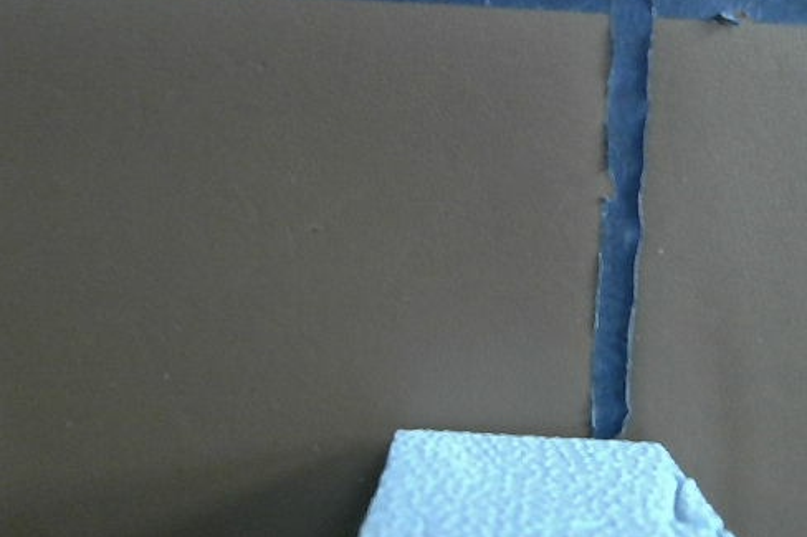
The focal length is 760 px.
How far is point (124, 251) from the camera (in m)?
0.171
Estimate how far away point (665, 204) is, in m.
0.175
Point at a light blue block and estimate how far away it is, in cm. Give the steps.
Location: (475, 514)
Opposite edges: (367, 513), (715, 513)
Apparent size = 715 - 367 = 348 px
Physical size ≈ 5.9 cm
Distance from the camera = focal length * physical size / apparent size = 760 * 5.9 / 348 = 12.9 cm
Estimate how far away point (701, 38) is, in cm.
17.5
